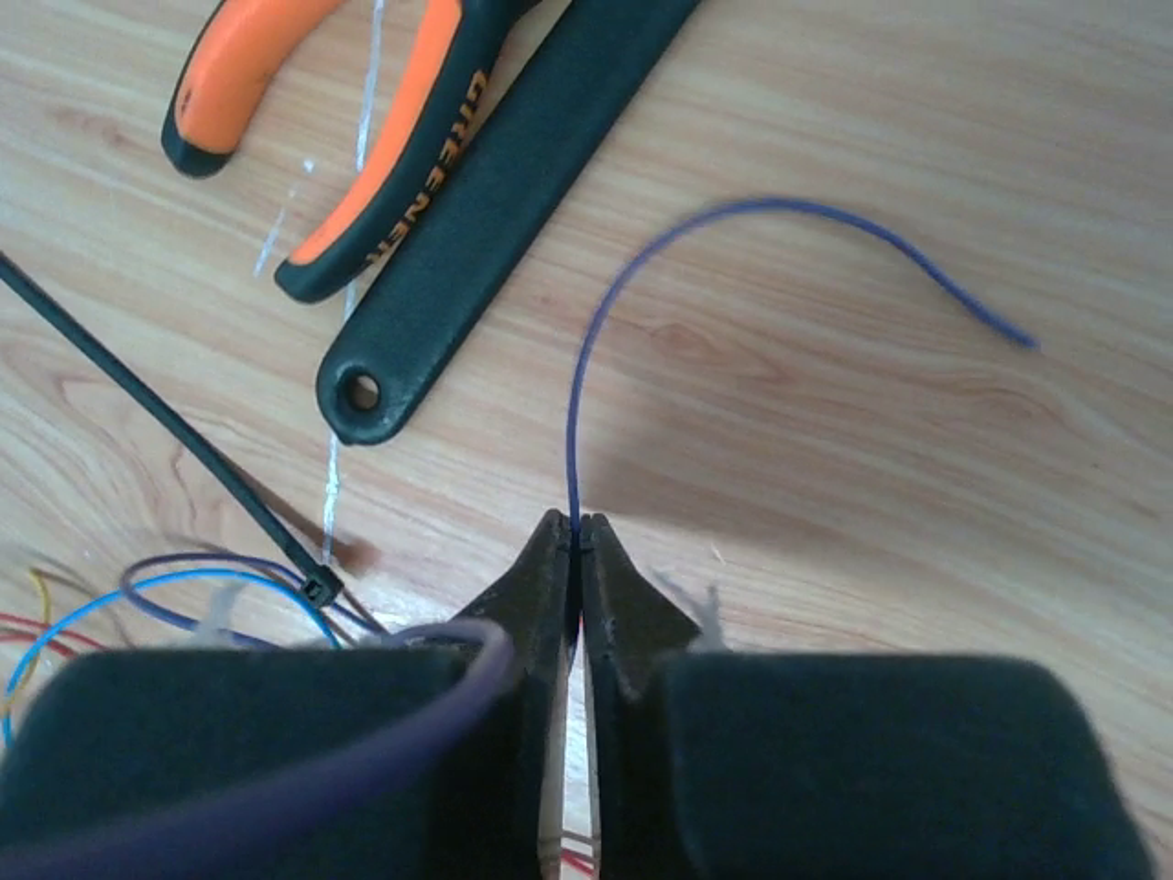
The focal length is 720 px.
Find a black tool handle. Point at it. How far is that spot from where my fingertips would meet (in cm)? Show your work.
Where the fingertips would meet: at (550, 529), depth ≈ 14.9 cm
Black tool handle: at (426, 301), depth ≈ 15.1 cm
Forward = object depth - fingertip depth = 15.1 - 14.9 = 0.2 cm
Right of the fingertips ≈ -2.6 cm
Down from the fingertips ≈ -4.8 cm
Distance = sqrt(forward^2 + right^2 + down^2) = sqrt(0.2^2 + (-2.6)^2 + (-4.8)^2) = 5.5 cm
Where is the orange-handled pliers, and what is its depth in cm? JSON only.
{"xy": [246, 37], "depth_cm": 14.3}
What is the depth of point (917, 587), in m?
0.14
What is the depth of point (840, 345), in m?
0.14
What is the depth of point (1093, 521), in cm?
13.5
